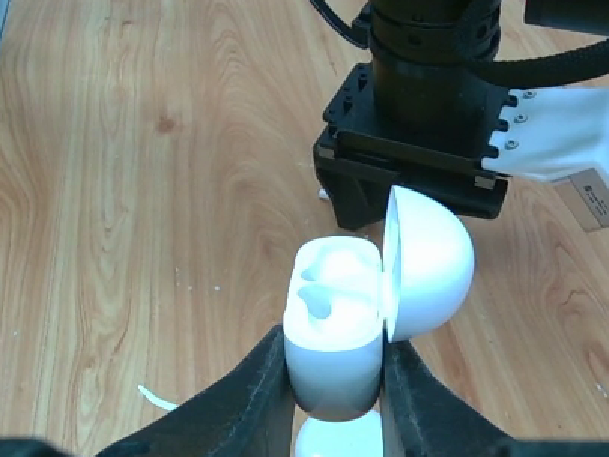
How far back from the lens is the surface at <124, 59>? (in inches)
=> 18.4 inches
For this image, determine the depth of the surface at <342, 3>. (in inches)
=> 22.5 inches
In this picture, how far from the camera is the surface at <146, 155>? (in inches)
=> 15.8 inches
Which object lies further away from the lens, the surface at <214, 45> or the surface at <181, 125>?
=> the surface at <214, 45>
How far is the surface at <146, 155> located from the surface at <390, 263>? (in inches)
=> 12.1 inches
i need the depth for the surface at <248, 107>
(in inches)
=> 17.7 inches
Camera distance of the surface at <390, 263>? (in inches)
=> 4.9 inches
